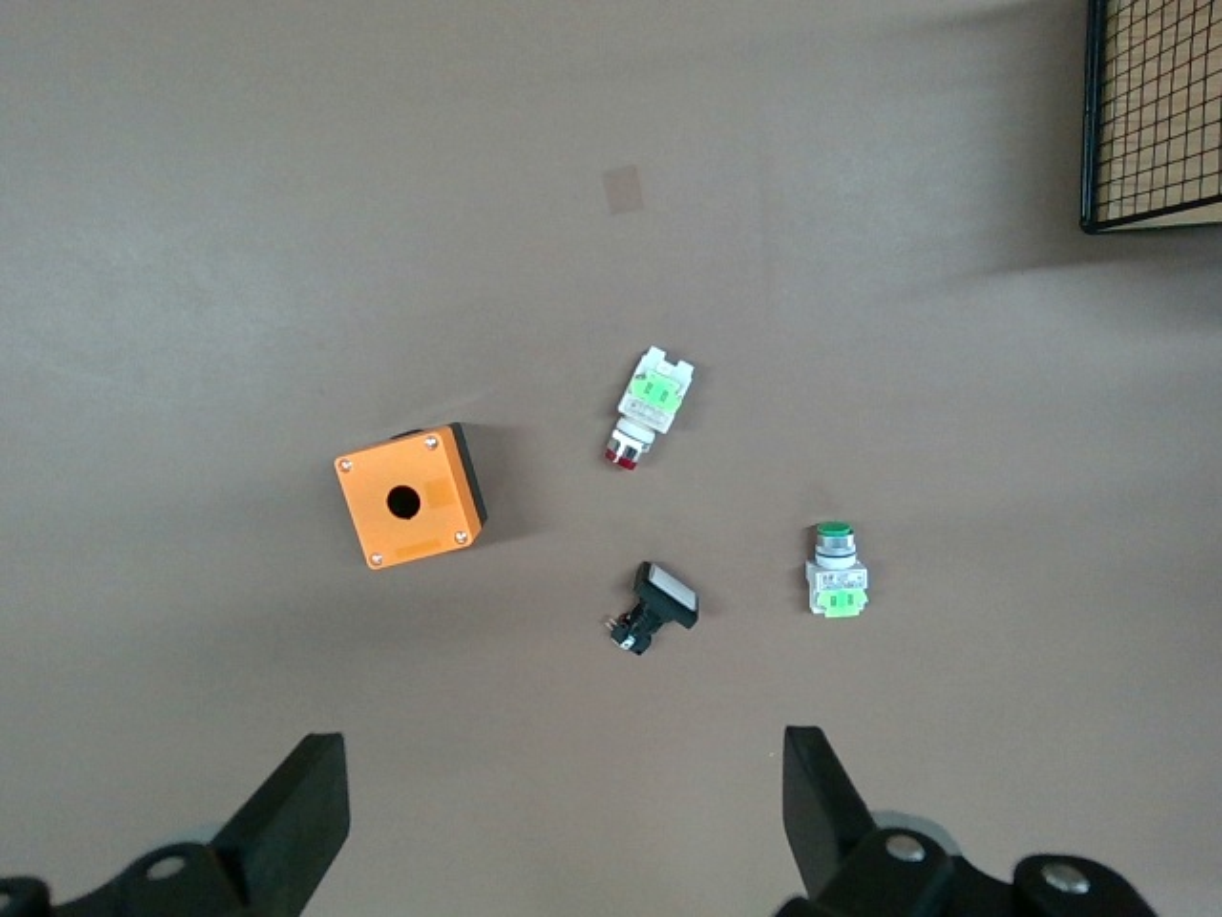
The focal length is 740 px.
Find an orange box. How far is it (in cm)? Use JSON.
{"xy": [409, 488], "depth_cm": 47.8}
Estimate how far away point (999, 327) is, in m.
0.52
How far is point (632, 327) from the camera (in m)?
0.52
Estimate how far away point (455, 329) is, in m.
0.52
